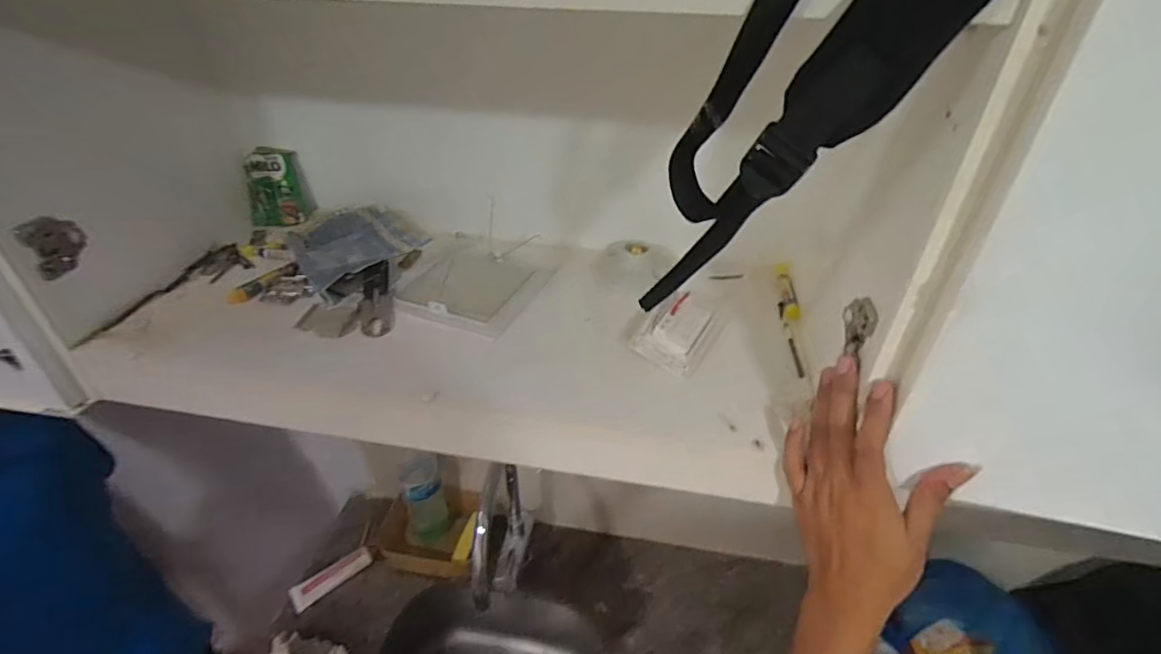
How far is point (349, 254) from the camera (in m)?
0.660
